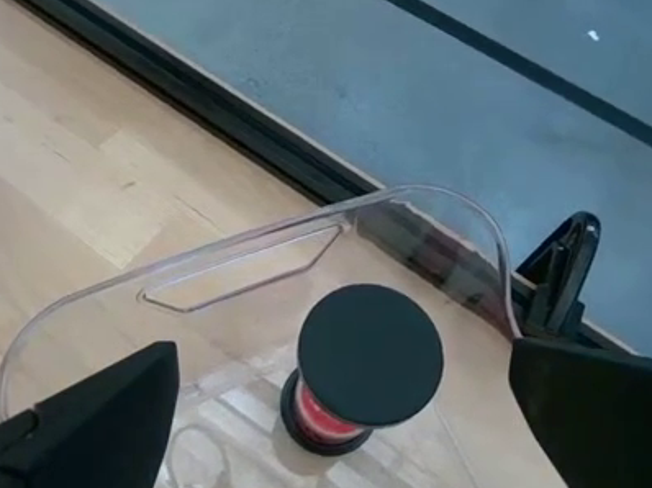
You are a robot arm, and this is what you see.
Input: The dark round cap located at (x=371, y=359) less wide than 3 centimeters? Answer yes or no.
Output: no
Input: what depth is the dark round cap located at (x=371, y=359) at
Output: 16.7 centimeters
